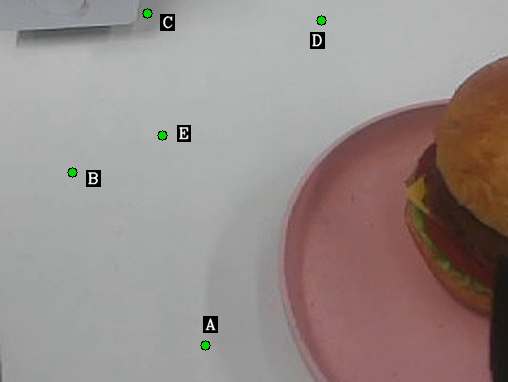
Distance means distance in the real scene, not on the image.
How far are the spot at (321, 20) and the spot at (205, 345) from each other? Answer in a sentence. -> The direct distance between the spot at (321, 20) and the spot at (205, 345) works out to 186 mm.
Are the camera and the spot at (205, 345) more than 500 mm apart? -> no
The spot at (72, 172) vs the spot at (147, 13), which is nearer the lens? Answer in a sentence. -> Between the spot at (147, 13) and the spot at (72, 172), the nearer to the camera turns out to be the spot at (72, 172).
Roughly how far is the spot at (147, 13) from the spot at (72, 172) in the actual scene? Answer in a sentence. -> Taking depth into account, the spot at (147, 13) and the spot at (72, 172) are 107 mm apart.
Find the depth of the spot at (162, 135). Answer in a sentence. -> In this image, the depth of the spot at (162, 135) is roughly 423 mm.
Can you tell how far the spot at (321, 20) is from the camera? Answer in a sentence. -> The distance between the lens and the spot at (321, 20) is 469 mm.
